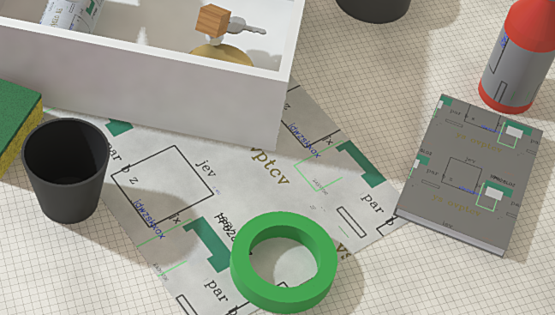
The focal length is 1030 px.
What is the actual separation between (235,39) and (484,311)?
1.487 feet

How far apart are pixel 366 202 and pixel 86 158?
315 millimetres

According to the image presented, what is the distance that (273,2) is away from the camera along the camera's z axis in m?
1.33

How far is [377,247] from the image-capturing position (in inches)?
44.13

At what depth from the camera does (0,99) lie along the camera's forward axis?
113.1cm

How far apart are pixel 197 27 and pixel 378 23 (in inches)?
10.52

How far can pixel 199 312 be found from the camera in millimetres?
1044

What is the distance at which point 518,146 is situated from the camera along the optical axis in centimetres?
121.2

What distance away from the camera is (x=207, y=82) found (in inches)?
43.69

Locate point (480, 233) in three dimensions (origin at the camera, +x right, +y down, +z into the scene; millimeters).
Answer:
(222, 82, 1129)

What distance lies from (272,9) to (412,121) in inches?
9.40

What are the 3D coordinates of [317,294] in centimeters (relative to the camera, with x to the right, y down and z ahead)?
(4.1, 14.0, 104.6)

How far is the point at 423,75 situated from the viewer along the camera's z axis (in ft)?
4.22

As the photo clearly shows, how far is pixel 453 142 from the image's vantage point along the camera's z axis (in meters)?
1.20

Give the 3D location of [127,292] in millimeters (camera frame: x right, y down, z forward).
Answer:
(-154, 138, 1049)

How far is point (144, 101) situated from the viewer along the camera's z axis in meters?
1.15
